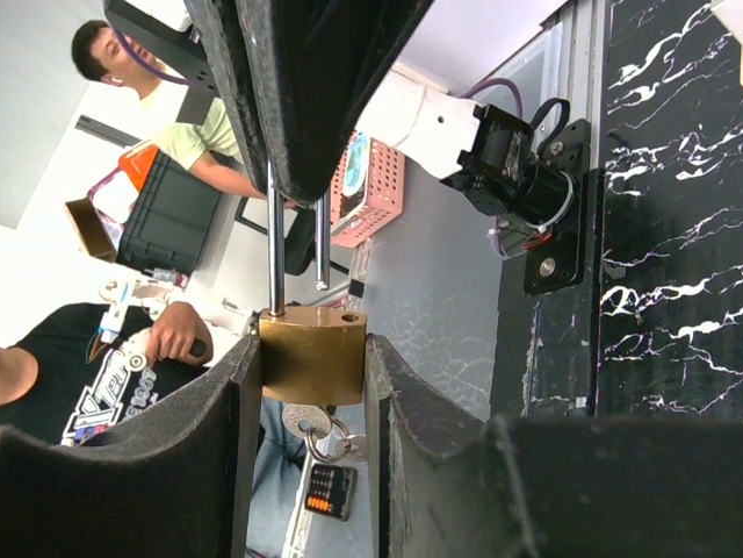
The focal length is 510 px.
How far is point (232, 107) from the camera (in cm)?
12.7
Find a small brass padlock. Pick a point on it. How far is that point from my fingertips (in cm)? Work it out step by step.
Where the fingertips would meet: pixel (314, 344), depth ≈ 14.9 cm
Small brass padlock: pixel (314, 337), depth ≈ 13.8 cm
Ahead = object depth - fingertip depth = 13.8 - 14.9 = -1.1 cm
Right of the fingertips ≈ 0.0 cm
Down from the fingertips ≈ -0.3 cm
Total distance = sqrt(ahead^2 + right^2 + down^2) = sqrt((-1.1)^2 + 0.0^2 + (-0.3)^2) = 1.1 cm
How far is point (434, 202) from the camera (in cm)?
80.8
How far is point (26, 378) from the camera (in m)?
1.01
